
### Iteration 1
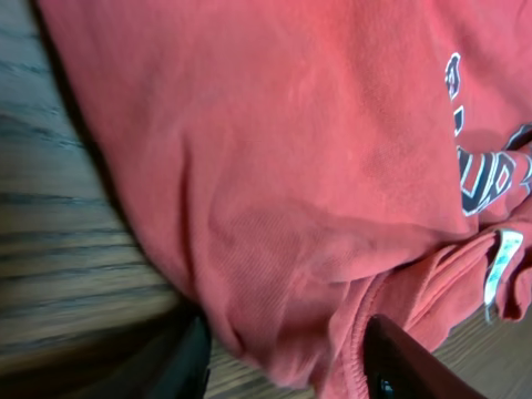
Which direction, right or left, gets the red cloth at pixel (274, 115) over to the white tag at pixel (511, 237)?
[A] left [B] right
B

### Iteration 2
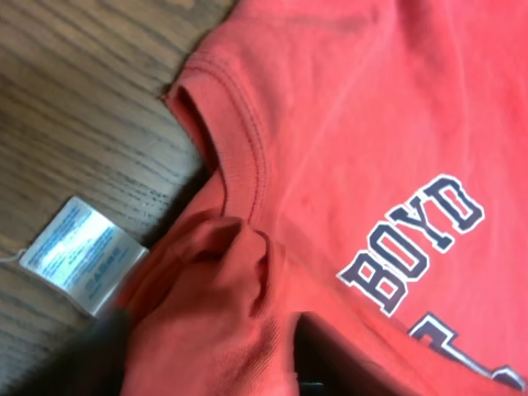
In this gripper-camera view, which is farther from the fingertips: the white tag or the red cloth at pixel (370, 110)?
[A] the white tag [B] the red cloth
B
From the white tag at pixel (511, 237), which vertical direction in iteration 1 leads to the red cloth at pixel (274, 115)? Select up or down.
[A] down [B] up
B
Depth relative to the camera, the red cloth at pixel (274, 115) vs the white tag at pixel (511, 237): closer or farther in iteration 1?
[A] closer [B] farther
A
